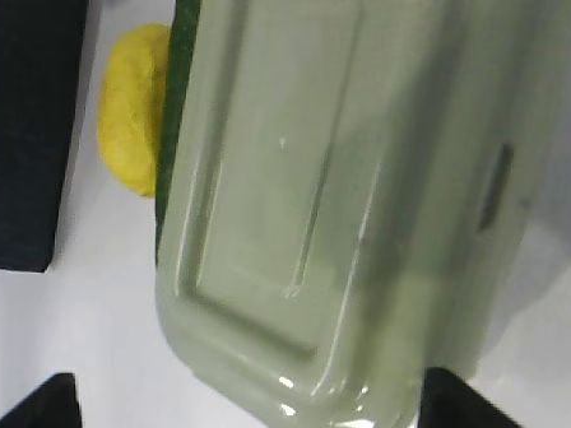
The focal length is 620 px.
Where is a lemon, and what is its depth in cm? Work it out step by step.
Location: (134, 89)
Opposite edges: (123, 182), (140, 29)
Apparent size = sqrt((140 - 123)**2 + (182 - 29)**2) = 154 px
True size ~ 6.1 cm
Depth = focal length * true size / apparent size = 620 * 6.1 / 154 = 24.6 cm
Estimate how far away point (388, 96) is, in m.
0.135
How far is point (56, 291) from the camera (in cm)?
38.2
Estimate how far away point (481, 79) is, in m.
0.125
